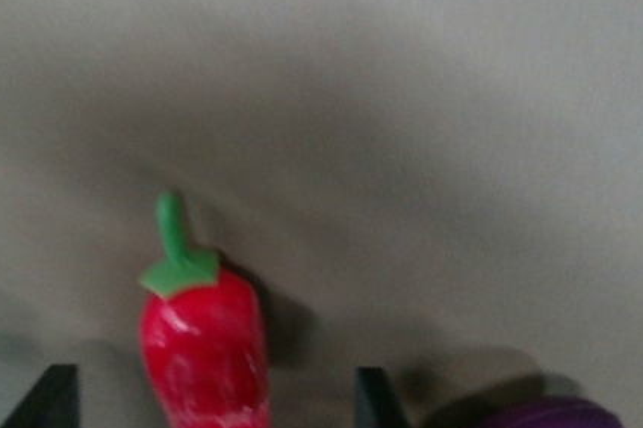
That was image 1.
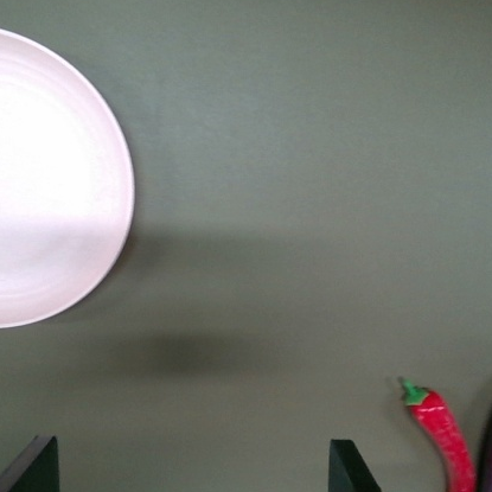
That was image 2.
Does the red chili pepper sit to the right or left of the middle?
right
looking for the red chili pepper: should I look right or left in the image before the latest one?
left
